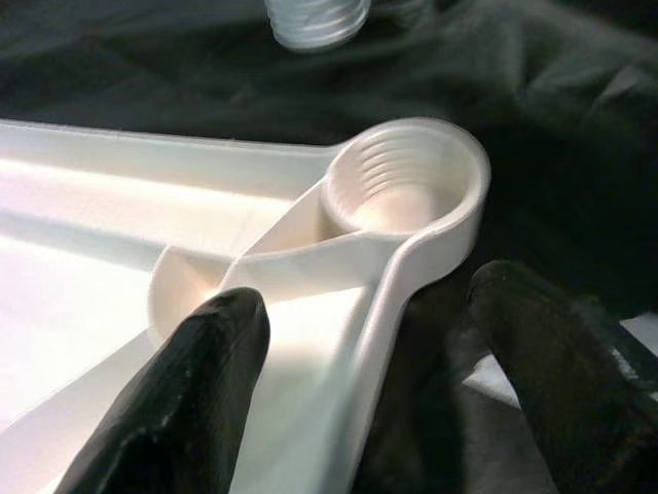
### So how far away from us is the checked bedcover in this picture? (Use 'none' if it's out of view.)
none

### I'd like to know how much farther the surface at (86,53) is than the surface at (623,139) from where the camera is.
5.1 inches.

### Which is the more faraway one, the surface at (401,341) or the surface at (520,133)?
That would be the surface at (520,133).

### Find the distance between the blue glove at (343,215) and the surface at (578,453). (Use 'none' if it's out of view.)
none

